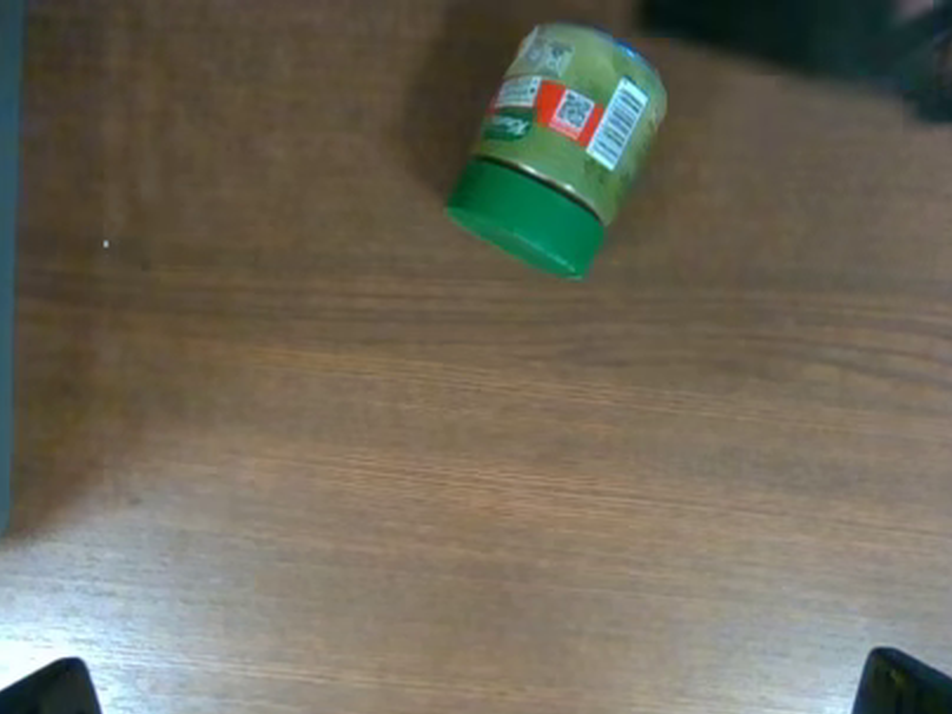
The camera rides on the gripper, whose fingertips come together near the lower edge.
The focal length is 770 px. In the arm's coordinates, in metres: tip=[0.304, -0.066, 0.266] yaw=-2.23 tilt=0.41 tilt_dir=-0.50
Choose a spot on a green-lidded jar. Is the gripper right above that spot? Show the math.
Green-lidded jar: at (557, 144)
Going straight down, the gripper lands at: (521, 468)
Gap right in the image ≈ 0.013 m
Gap up in the image ≈ 0.132 m
Image right, in the arm's axes = (cos(yaw), sin(yaw)) = (cos(-2.23), sin(-2.23)) = (-0.612, -0.790)
Image up, in the arm's axes = (-sin(yaw), cos(yaw)) = (0.790, -0.612)
Move = gap right * image right + gap up * image up = 0.013 * (-0.612, -0.790) + 0.132 * (0.790, -0.612) = (0.096, -0.091) m
Target = tip + move = (0.304, -0.066) + (0.096, -0.091) = (0.400, -0.157) m
Distance to move = sqrt(0.096^2 + (-0.091)^2) = 0.132 m
Lined up (within 0.02 m)? 0.132 >= 0.02, so no
